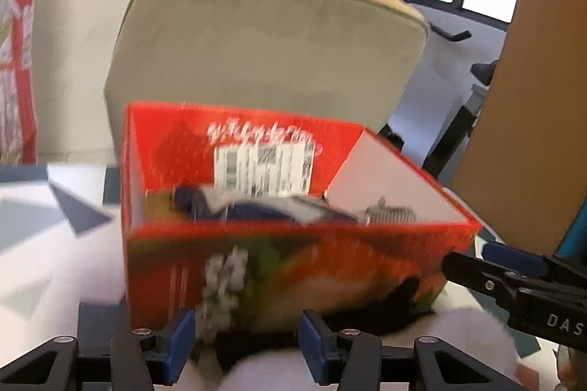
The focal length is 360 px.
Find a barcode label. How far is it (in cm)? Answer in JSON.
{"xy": [252, 169], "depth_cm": 40.2}
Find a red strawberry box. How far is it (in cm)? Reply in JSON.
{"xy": [250, 275], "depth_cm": 21.2}
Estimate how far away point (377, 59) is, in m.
0.392
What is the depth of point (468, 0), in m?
1.047
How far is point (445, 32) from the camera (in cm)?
101.7
